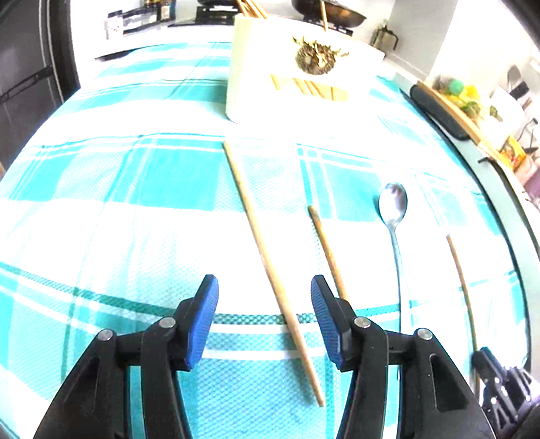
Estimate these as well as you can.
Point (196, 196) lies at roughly 0.164 m from the camera.
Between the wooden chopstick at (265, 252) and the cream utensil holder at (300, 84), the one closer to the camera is the wooden chopstick.
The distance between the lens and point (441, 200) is 0.234 m.
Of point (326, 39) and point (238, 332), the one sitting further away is point (326, 39).
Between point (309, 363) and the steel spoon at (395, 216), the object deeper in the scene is the steel spoon at (395, 216).
